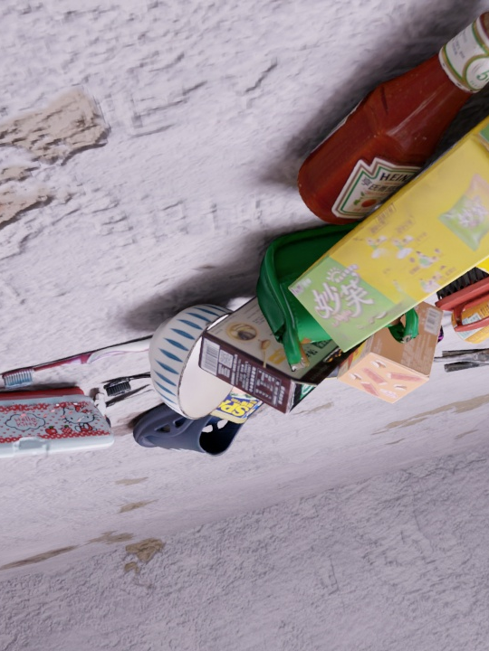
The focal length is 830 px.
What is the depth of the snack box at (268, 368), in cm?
78.8
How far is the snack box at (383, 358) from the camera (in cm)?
96.5
